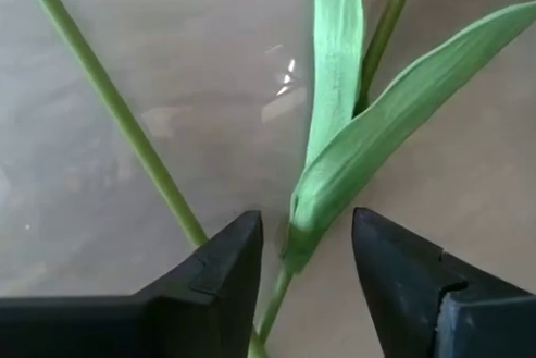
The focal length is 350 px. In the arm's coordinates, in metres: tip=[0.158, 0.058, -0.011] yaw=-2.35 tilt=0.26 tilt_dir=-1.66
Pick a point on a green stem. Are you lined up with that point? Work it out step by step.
Green stem: at (285, 276)
Going straight down, the gripper lands at: (312, 222)
Error right in the picture ~ -0.007 m
Error up in the picture ~ -0.021 m
Picture right, in the arm's axes = (cos(yaw), sin(yaw)) = (cos(-2.35), sin(-2.35)) = (-0.703, -0.711)
Picture up, in the arm's axes = (-sin(yaw), cos(yaw)) = (0.711, -0.703)
Move = error right * picture right + error up * picture up = -0.007 * (-0.703, -0.711) + (-0.021) * (0.711, -0.703) = (-0.010, 0.020) m
New position = tip + move = (0.158, 0.058) + (-0.010, 0.020) = (0.148, 0.078) m
Length of the move = sqrt((-0.010)**2 + 0.020**2) = 0.022 m
Lined up (within 0.02 m)? 0.022 >= 0.02, so no
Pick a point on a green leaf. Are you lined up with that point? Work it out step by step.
Green leaf: at (338, 173)
Going straight down, the gripper lands at: (312, 222)
Error right in the picture ~ 0.005 m
Error up in the picture ~ 0.018 m
Picture right, in the arm's axes = (cos(yaw), sin(yaw)) = (cos(-2.35), sin(-2.35)) = (-0.703, -0.711)
Picture up, in the arm's axes = (-sin(yaw), cos(yaw)) = (0.711, -0.703)
Move = error right * picture right + error up * picture up = 0.005 * (-0.703, -0.711) + 0.018 * (0.711, -0.703) = (0.009, -0.016) m
New position = tip + move = (0.158, 0.058) + (0.009, -0.016) = (0.167, 0.042) m
Length of the move = sqrt(0.009**2 + (-0.016)**2) = 0.018 m
Lined up (within 0.02 m)? 0.018 < 0.02, so yes
